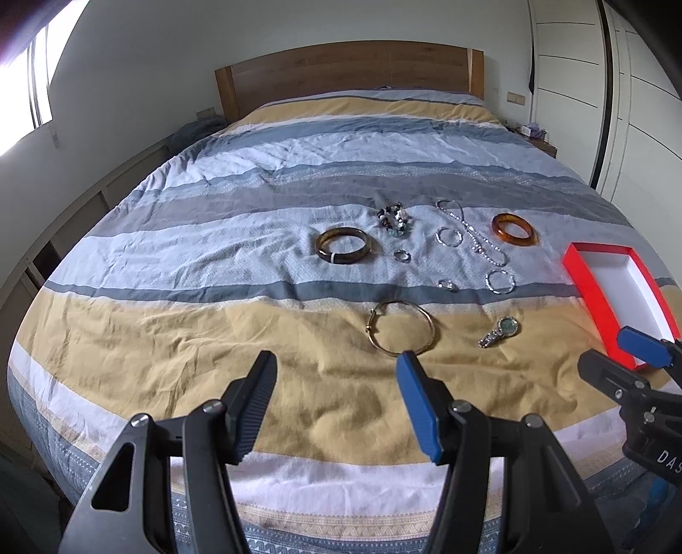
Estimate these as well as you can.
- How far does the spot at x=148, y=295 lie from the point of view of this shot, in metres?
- 0.315 m
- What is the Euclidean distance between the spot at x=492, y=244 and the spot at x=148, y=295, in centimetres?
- 50.7 cm
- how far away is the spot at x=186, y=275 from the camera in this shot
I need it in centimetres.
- 33.7 cm
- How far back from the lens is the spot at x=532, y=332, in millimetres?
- 223 mm
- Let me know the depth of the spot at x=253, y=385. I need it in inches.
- 3.4 in
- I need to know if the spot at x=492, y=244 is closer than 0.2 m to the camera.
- No
